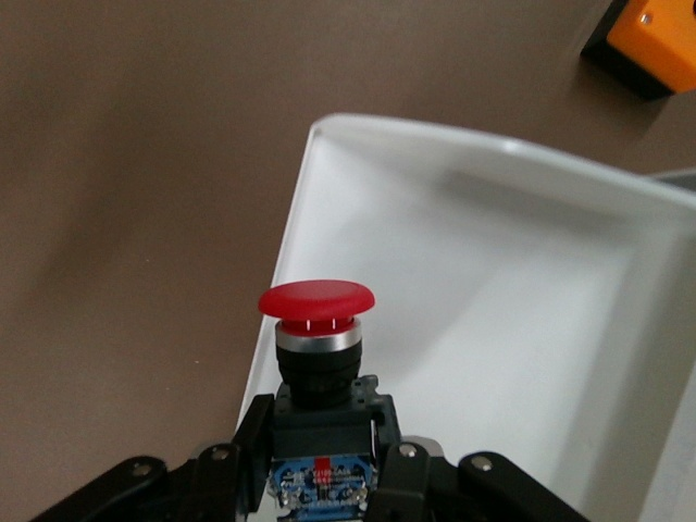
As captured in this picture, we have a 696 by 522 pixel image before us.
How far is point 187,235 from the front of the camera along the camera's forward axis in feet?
1.147

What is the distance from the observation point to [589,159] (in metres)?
0.364

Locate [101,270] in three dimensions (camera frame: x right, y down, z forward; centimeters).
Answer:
(-20.7, 0.6, 34.8)

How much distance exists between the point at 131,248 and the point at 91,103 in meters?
0.118

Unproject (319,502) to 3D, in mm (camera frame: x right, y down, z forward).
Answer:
(-10, 79, 138)

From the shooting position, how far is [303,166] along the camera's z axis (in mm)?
197

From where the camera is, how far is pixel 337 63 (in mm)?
340

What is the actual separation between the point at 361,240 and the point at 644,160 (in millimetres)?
311

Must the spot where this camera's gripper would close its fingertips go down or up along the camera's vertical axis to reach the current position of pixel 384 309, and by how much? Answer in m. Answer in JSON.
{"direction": "up", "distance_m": 0.036}

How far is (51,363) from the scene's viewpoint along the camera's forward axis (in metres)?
0.356

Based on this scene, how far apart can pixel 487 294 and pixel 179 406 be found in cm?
29.0

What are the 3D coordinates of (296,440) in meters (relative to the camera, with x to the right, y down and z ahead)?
(-0.017, 0.057, 0.135)

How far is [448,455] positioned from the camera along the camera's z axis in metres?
0.227

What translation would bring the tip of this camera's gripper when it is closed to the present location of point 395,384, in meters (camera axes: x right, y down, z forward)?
(0.034, 0.003, 0.053)

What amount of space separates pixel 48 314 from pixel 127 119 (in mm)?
176

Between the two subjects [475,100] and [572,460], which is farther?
[475,100]

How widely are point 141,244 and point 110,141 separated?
0.085 metres

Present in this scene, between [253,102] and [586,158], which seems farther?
[586,158]

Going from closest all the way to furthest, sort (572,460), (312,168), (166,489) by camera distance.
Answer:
(166,489) < (312,168) < (572,460)

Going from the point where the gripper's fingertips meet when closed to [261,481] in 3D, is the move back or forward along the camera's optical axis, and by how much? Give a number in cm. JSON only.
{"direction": "back", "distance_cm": 3.1}

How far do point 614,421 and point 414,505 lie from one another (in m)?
0.187

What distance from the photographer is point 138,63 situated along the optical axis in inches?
12.93

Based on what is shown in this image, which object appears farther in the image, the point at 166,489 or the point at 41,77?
the point at 41,77

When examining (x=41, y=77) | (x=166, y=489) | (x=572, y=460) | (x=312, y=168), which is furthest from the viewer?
(x=41, y=77)

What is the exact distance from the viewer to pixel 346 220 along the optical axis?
203 mm

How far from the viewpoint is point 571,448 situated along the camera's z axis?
0.763 ft

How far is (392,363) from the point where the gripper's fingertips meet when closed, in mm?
61
